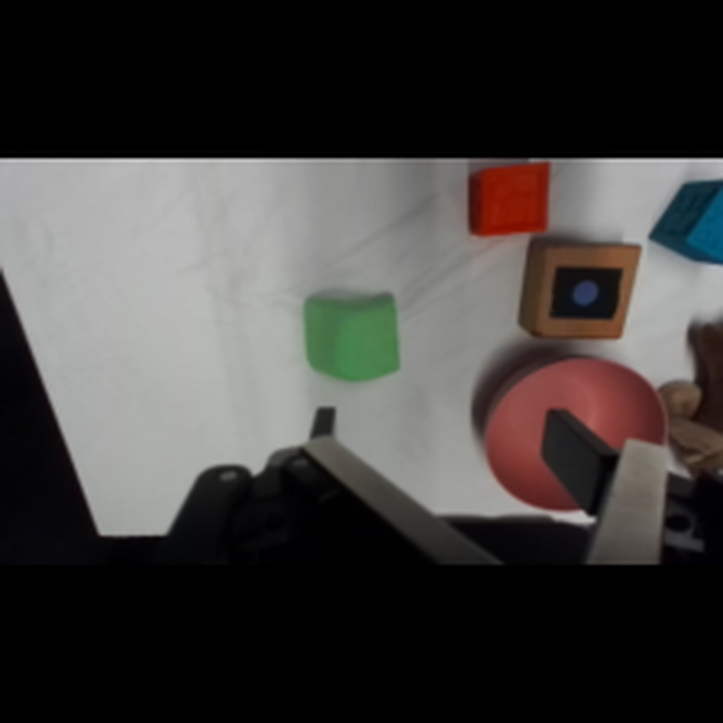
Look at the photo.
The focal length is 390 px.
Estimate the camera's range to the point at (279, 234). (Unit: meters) Looks like 0.399 m.
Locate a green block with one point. (350, 337)
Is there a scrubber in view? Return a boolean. False
